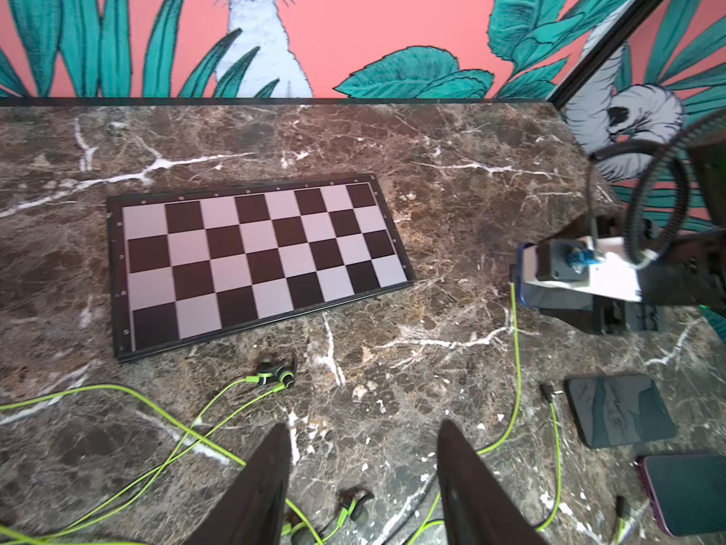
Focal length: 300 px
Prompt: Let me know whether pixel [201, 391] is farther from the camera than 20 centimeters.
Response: Yes

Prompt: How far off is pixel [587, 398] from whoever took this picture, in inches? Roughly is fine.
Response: Around 15 inches

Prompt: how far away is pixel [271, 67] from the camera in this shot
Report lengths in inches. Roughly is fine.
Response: Around 17 inches

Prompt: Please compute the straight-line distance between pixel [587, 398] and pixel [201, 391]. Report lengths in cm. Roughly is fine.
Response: Around 43 centimeters

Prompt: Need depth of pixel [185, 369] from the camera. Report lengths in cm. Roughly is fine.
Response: Around 27 centimeters

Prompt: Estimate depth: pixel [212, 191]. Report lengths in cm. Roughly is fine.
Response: Around 31 centimeters

